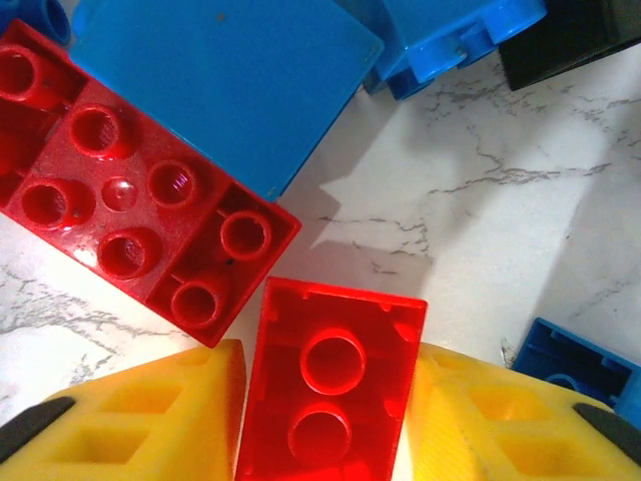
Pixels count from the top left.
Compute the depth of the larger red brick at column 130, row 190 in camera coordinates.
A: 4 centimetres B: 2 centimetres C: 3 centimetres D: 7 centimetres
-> D
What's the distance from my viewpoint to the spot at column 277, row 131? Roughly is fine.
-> 6 centimetres
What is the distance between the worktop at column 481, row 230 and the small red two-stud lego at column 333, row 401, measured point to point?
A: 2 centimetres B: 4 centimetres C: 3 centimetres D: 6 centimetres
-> D
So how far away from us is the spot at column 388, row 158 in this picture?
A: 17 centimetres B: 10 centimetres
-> B
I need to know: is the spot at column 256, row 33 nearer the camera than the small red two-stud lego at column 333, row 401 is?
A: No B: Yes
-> B
